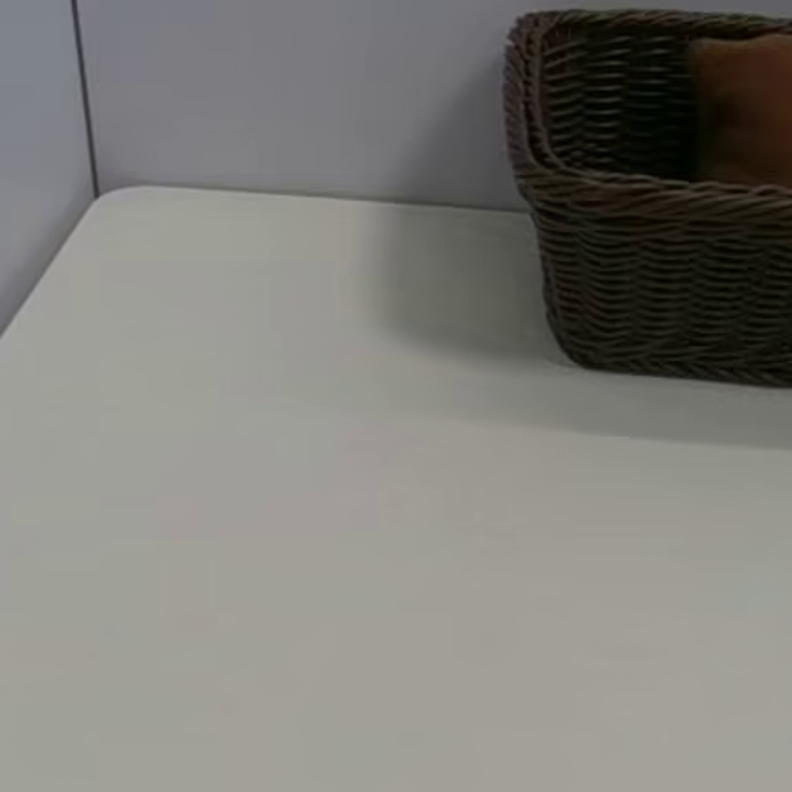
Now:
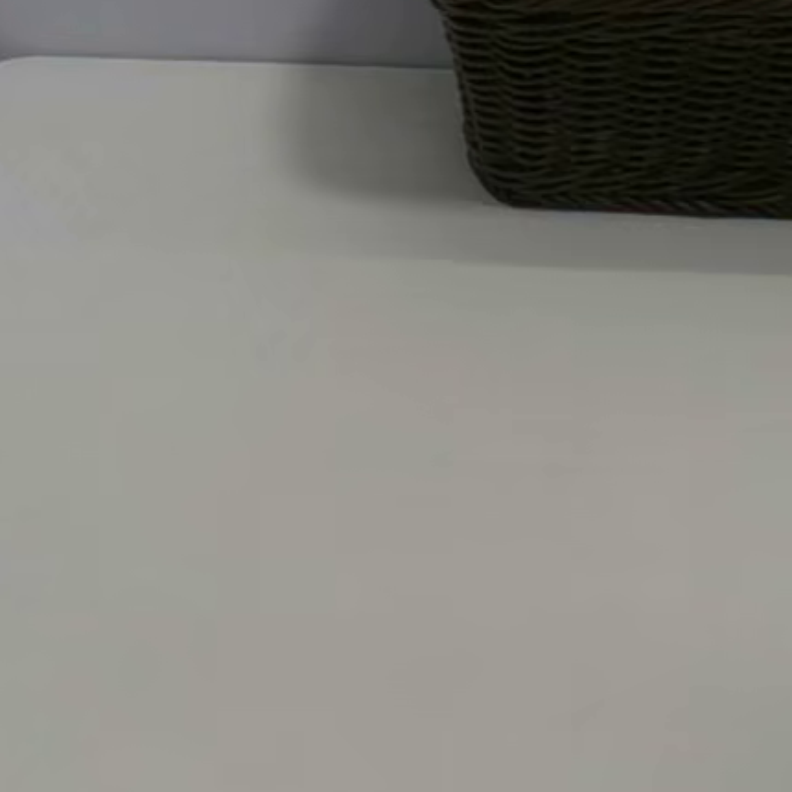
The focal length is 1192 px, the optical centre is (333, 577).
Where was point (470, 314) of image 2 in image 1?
[542, 482]
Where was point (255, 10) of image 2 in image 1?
[354, 152]
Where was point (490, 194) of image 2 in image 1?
[566, 355]
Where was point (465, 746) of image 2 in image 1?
out of view
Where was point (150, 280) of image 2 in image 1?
[249, 433]
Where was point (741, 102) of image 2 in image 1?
out of view
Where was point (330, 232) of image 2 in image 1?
[416, 388]
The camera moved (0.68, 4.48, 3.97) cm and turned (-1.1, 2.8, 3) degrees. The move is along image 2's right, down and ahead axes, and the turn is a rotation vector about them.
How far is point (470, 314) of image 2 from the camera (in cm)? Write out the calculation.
Match in image 1: (542, 482)
Lens distortion: small
Corrected for the turn = (542, 482) rotated by (1.1, -2.8, -3) degrees = (477, 450)
Shift in y = 450 - 314 = 136 px
Pixels from centre = 450 - 577 = -127 px
Depth = (focal length · move down - pixels from centre · move ahead) / shift = (1192 · 4.48 - (-127) · 3.97) / 136 = (5340.16 - (-504.19)) / 136 = 5844.35 / 136 = 43.0 cm
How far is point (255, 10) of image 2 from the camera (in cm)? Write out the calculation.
Match in image 1: (354, 152)
Lens distortion: small
Corrected for the turn = (354, 152) rotated by (1.1, -2.8, -3) degrees = (273, 127)
Shift in y = 127 - 10 = 117 px
Pixels from centre = 127 - 577 = -450 px
Depth = (focal length · move down - pixels from centre · move ahead) / shift = (1192 · 4.48 - (-450) · 3.97) / 117 = (5340.16 - (-1786.5)) / 117 = 7126.66 / 117 = 60.9 cm
